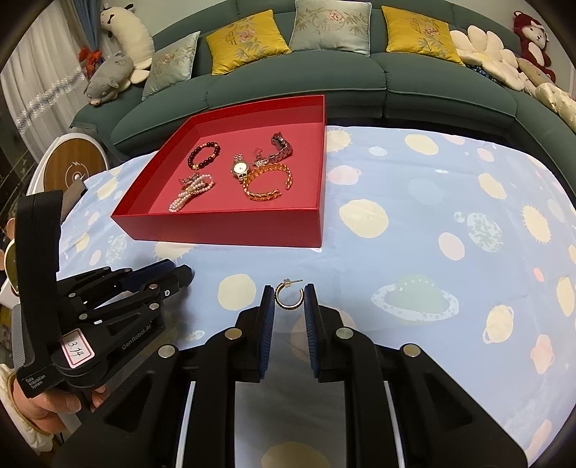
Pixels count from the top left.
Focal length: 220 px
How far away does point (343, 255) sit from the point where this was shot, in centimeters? 18.1
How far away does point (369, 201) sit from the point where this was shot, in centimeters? 21.0
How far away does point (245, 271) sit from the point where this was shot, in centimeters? 18.7
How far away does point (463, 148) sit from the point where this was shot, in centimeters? 24.0
